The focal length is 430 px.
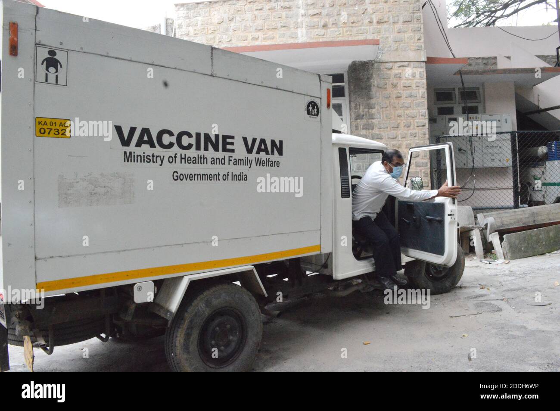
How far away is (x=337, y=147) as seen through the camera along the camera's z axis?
4.63 metres

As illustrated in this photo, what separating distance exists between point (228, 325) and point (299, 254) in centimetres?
94

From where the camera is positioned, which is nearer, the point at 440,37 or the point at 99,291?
the point at 99,291

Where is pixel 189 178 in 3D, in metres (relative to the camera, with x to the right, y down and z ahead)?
(-0.71, -0.21, 3.35)

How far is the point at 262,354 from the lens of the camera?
14.1 feet

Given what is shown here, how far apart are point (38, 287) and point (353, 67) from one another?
27.7ft

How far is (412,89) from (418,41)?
1076 millimetres

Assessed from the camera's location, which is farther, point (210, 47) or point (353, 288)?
point (353, 288)

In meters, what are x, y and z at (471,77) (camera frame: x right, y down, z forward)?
(5.01, -3.35, 11.22)

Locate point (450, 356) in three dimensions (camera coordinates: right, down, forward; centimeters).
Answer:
(164, 145, 411)

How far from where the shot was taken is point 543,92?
12609mm

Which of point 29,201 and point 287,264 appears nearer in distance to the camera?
point 29,201

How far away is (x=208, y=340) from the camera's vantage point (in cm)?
352

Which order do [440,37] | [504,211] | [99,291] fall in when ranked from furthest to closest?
[440,37], [504,211], [99,291]

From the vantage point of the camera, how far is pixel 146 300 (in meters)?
3.18

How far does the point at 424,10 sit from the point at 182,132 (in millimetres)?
10048

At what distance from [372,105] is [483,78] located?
3921 mm

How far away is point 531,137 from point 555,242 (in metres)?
5.26

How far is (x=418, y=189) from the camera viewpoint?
5379 millimetres

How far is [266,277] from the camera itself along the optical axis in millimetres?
4520

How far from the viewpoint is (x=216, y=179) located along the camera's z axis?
11.5ft

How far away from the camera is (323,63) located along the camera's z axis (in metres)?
9.72

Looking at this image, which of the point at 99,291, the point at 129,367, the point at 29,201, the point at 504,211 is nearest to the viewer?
the point at 29,201
